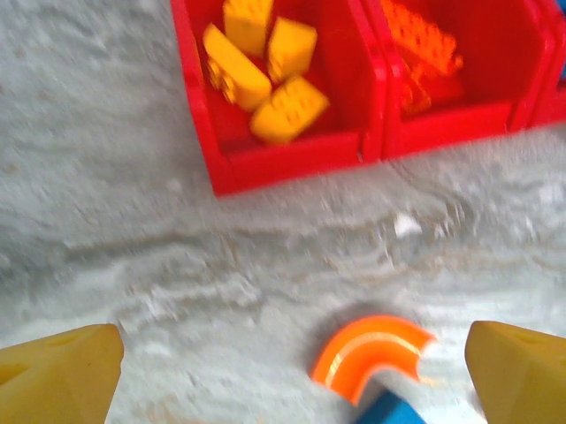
[request] Compared with panning left, does panning the camera right carry less or more chance of the blue brick @ column 390, row 410 blocking the middle of the view?
[reply] More.
[request] Would telling the robot to swing its gripper rightward in the camera frame send it away from it or toward it, with respect to the blue brick @ column 390, row 410?
[reply] Toward it.
[request] Suppose a haze effect is added that grows stronger toward the top of the picture; which of the yellow brick @ column 294, row 39 or the blue brick @ column 390, row 410 looks hazier?
[reply] The yellow brick.
